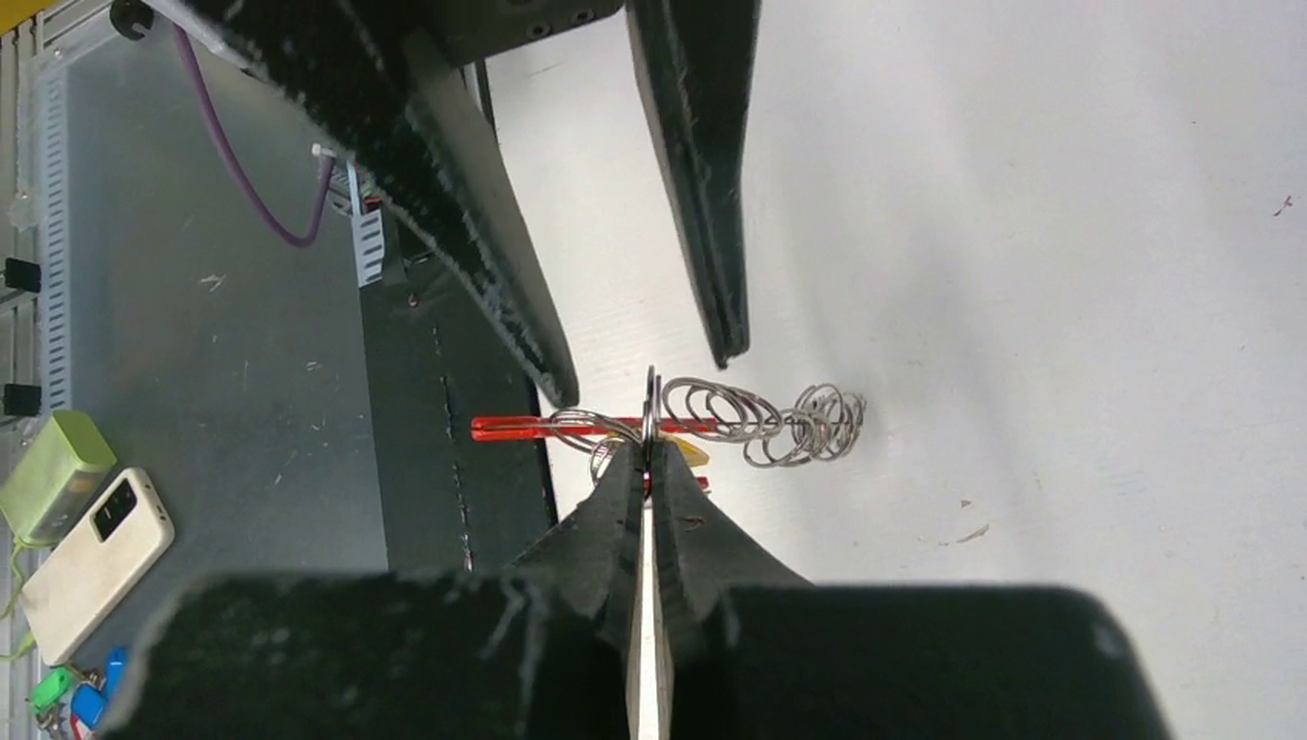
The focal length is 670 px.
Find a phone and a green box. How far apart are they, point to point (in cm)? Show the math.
Phone: at (93, 540), depth ≈ 55.7 cm
Green box: at (54, 470), depth ≈ 55.9 cm
Offset across the image ≈ 6.8 cm
Depth offset = 55.9 - 55.7 = 0.2 cm
Straight-line distance = √(offset across the image² + depth offset²) = √(6.8² + 0.2²) = 6.8 cm
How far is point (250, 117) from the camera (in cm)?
58.1
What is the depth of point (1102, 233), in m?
0.343
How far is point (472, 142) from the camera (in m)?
0.126
